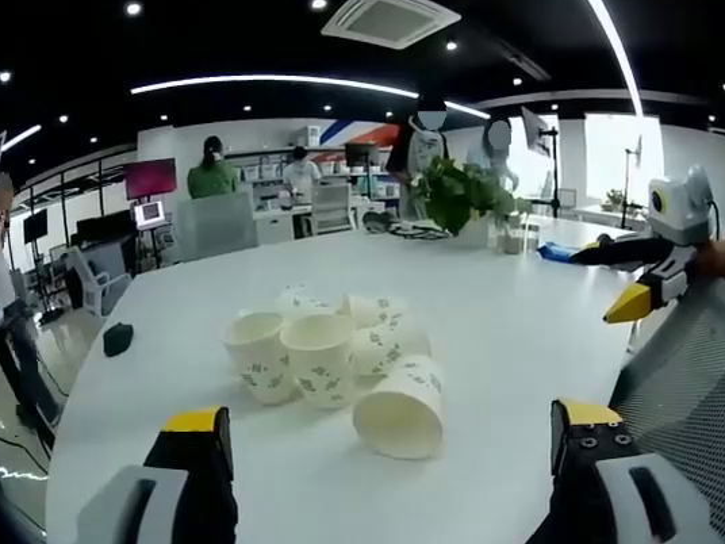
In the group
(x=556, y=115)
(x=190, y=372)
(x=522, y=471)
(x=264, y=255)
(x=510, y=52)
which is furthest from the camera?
(x=556, y=115)

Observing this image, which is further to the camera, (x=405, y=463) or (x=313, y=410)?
(x=313, y=410)

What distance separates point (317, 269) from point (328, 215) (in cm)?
249.5

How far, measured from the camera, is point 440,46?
2959 millimetres

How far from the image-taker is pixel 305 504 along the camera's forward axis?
0.537 feet

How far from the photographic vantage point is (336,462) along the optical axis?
0.206m

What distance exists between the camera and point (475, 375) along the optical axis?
0.986 feet

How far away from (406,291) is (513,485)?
43.7 centimetres

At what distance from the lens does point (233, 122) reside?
449.8cm

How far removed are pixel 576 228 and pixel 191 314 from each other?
177.6 centimetres

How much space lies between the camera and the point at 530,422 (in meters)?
0.213

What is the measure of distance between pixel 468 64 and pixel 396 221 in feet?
12.910

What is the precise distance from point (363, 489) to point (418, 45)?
14.330ft

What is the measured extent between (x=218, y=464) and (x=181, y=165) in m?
5.443

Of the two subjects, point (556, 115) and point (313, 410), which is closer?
point (313, 410)

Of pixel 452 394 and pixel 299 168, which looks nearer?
pixel 452 394

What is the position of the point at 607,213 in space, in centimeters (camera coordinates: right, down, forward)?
(293.6, -73.3, 245.4)

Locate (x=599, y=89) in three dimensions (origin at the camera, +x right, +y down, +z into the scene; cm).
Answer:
(376.4, -303.6, 269.6)

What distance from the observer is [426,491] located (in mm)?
168

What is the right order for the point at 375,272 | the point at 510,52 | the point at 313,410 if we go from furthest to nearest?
1. the point at 510,52
2. the point at 375,272
3. the point at 313,410

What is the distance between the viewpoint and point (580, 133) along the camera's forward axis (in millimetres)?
3825

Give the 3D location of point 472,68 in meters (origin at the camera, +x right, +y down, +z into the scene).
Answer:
(1.712, -3.360, 3.558)

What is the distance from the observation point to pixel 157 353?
37.1cm
